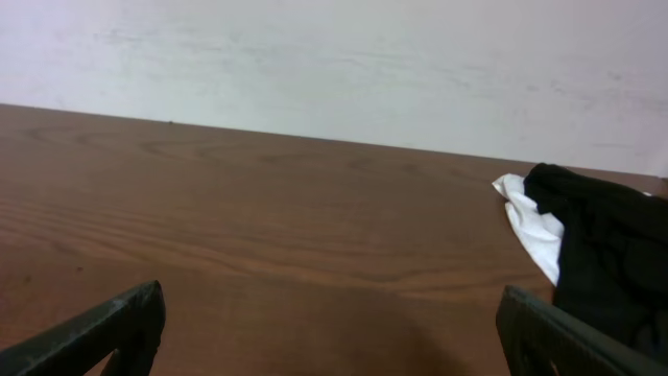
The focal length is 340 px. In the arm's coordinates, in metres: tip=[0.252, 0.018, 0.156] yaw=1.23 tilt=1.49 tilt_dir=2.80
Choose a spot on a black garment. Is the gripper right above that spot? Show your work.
Black garment: at (611, 292)
Going straight down, the gripper lands: below the picture
Offset right in the picture ≈ 0.276 m
Offset up in the picture ≈ 0.168 m
Picture right, in the arm's axes = (cos(yaw), sin(yaw)) = (cos(1.23), sin(1.23)) = (0.334, 0.942)
Picture up, in the arm's axes = (-sin(yaw), cos(yaw)) = (-0.942, 0.334)
Move = offset right × picture right + offset up × picture up = 0.276 × (0.334, 0.942) + 0.168 × (-0.942, 0.334) = (-0.066, 0.316) m
New position = tip + move = (0.252, 0.018) + (-0.066, 0.316) = (0.186, 0.334) m
Length of the move = √((-0.066)² + 0.316²) = 0.323 m
Lined up (within 0.02 m)? 0.323 ≥ 0.02, so no
